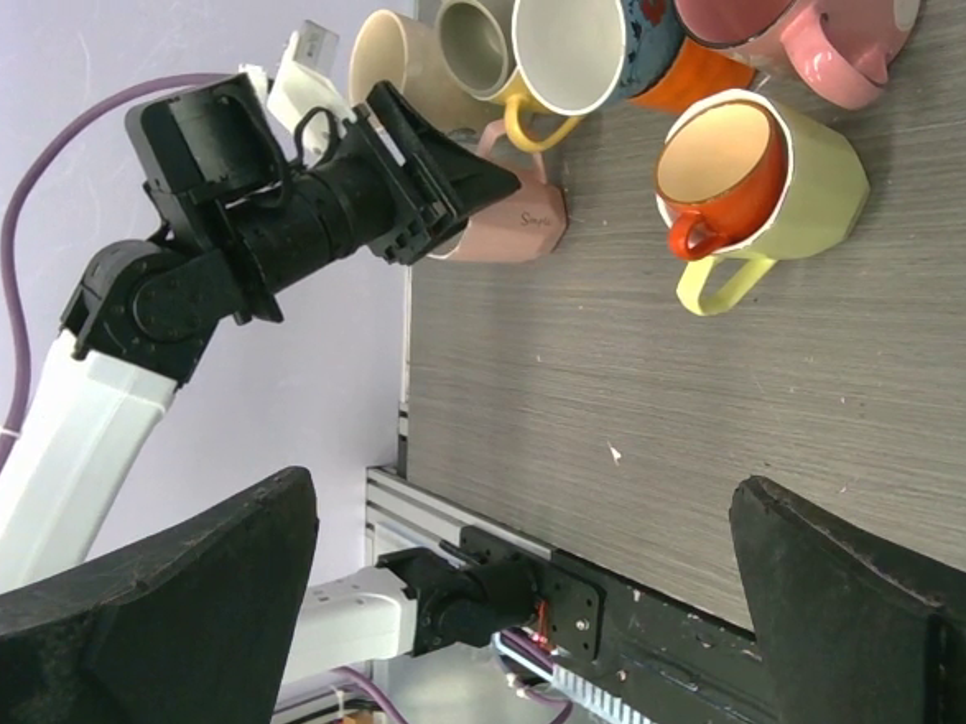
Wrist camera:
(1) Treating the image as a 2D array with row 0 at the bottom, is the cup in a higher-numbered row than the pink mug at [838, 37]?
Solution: no
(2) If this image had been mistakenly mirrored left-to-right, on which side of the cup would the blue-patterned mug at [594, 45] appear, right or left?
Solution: right
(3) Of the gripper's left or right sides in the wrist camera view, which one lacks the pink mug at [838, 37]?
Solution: left
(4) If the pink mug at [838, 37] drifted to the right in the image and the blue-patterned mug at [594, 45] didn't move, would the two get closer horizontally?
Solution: no
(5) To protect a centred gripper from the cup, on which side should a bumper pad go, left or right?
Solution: right
